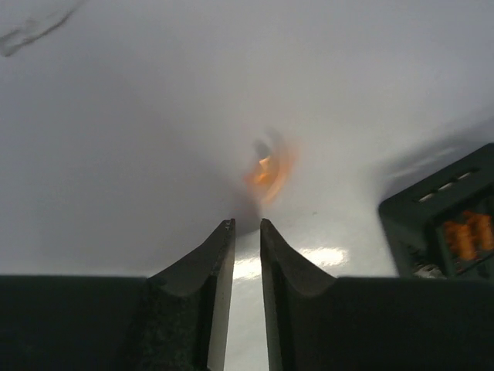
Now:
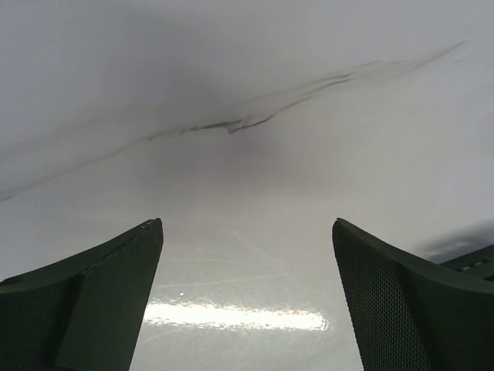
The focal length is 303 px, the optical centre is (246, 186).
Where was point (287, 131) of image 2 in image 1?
[107, 32]
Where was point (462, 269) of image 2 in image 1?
[440, 188]
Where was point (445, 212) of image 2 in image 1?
[408, 109]
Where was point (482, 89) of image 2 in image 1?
out of view
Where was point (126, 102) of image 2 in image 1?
out of view
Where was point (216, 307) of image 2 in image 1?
hidden
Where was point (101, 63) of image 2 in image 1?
out of view
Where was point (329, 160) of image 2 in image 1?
[194, 66]
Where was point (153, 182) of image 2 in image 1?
out of view
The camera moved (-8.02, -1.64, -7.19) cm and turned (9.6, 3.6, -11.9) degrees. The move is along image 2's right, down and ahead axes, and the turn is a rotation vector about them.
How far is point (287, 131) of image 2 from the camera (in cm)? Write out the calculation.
In image 1: (107, 32)
Lens distortion: small
Without the rotation = (107, 32) rotated by (-9.6, -3.6, 11.9) degrees = (123, 63)
Shift in x = 123 - 287 = -164 px
Pixels from centre = 123 - 246 = -123 px
Depth = (focal length * move right - pixels from centre * move ahead) / shift = (303 * (-8.02) - (-123) * (-7.19)) / (-164) = (-2430.06 - 884.37) / (-164) = -3314.43 / (-164) = 20.2 cm
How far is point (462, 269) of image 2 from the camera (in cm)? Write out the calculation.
In image 1: (440, 188)
Lens distortion: small
Without the rotation = (440, 188) rotated by (-9.6, -3.6, 11.9) degrees = (409, 276)
Shift in x = 409 - 462 = -53 px
Pixels from centre = 409 - 246 = 163 px
Depth = (focal length * move right - pixels from centre * move ahead) / shift = (303 * (-8.02) - 163 * (-7.19)) / (-53) = (-2430.06 - (-1171.97)) / (-53) = -1258.09 / (-53) = 23.7 cm
